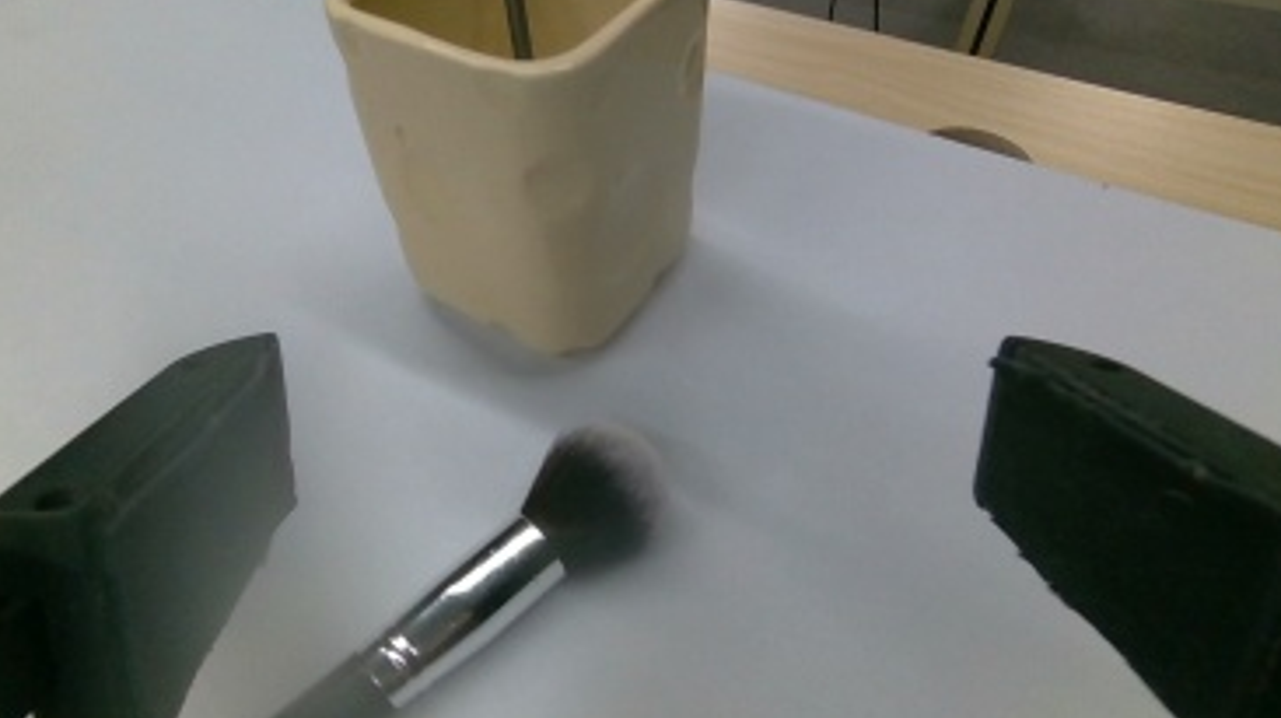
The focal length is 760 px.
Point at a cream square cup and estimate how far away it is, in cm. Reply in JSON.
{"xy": [533, 152], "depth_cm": 17.7}
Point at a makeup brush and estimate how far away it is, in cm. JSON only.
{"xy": [582, 527], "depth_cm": 18.9}
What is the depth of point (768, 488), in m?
0.213
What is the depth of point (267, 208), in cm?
30.8
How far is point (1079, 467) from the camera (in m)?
0.076
